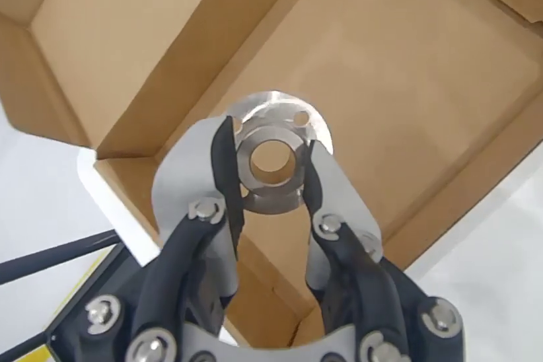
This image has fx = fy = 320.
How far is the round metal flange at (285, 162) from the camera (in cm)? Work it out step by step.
Actual size ≈ 5.2 cm
Endpoints: (272, 91), (294, 209)
Size in the image = √((294 - 272)² + (209 - 91)²) = 120 px
Distance from the camera = focal length × actual size / size in the image = 320 × 5.2 / 120 = 13.9 cm
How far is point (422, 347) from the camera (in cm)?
6.7
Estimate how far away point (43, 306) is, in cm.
107.7
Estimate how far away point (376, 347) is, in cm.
6.0
